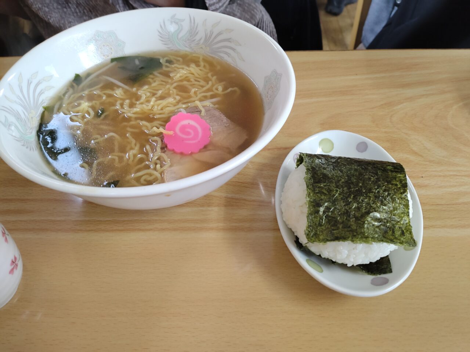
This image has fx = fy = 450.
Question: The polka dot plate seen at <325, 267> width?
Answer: Around 13.1 cm, I'd say.

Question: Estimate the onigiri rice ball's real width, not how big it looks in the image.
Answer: Probably around 8.7 cm.

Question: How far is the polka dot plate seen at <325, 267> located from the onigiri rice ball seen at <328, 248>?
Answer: About 1.6 cm.

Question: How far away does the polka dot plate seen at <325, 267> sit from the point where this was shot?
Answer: 33.8 cm, roughly.

